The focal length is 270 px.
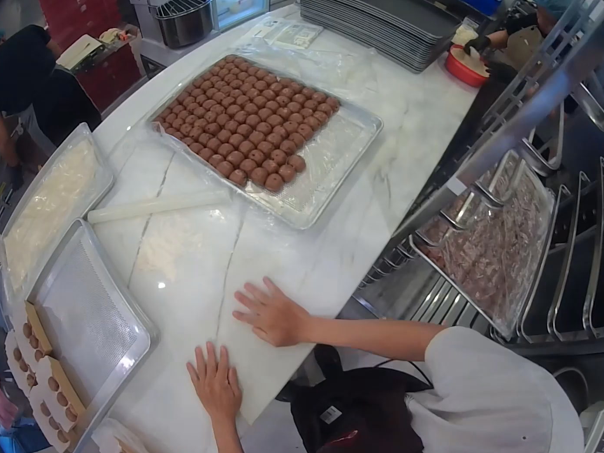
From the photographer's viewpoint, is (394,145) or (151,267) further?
(394,145)

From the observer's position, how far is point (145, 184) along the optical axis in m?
0.608

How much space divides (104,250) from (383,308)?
127.4cm

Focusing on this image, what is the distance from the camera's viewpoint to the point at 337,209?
0.606m

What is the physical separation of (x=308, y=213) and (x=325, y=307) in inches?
8.12

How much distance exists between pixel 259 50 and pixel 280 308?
0.831 m

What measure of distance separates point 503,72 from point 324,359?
158.6 cm

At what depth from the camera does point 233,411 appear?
423mm

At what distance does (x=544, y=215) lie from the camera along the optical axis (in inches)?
24.47

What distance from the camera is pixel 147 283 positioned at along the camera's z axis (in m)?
0.531

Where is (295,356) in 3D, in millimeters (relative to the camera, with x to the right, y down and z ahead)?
(-19, 257, 491)

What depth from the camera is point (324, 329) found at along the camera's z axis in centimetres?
48.1

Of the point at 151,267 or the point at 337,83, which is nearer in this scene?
the point at 151,267

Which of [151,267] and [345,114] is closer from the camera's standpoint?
[151,267]

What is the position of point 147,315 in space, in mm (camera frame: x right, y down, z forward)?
(-355, 193, 509)

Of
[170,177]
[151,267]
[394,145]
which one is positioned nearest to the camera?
[151,267]

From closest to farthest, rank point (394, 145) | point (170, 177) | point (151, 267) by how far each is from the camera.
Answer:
point (151, 267) → point (170, 177) → point (394, 145)

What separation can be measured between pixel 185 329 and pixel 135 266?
0.199 m

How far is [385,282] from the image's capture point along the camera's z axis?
1436mm

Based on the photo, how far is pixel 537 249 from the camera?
58.6cm

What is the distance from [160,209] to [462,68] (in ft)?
3.748

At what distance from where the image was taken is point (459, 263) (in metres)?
0.564

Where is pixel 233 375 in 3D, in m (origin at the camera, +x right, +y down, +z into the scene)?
(-0.147, 0.295, 0.469)
